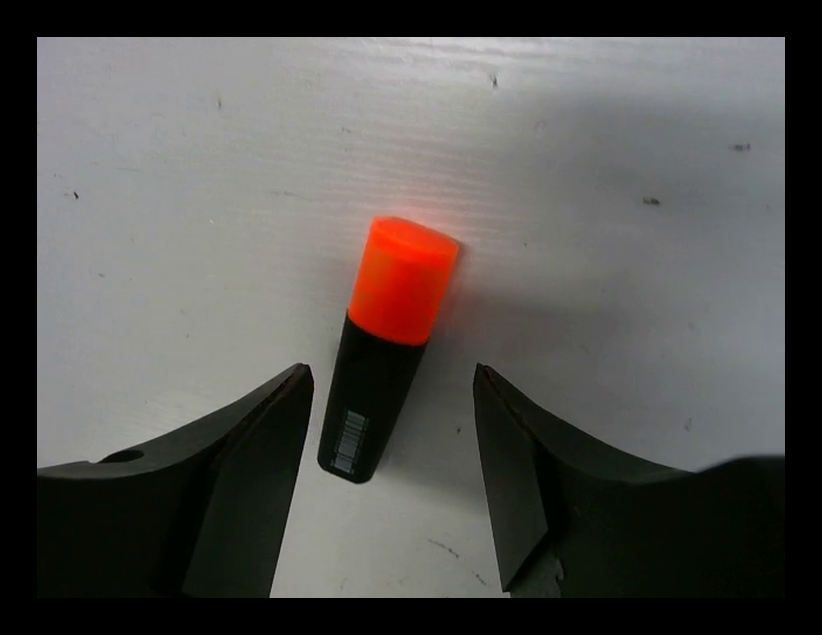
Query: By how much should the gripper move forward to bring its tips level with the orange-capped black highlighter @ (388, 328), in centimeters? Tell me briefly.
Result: 0.5 cm or so.
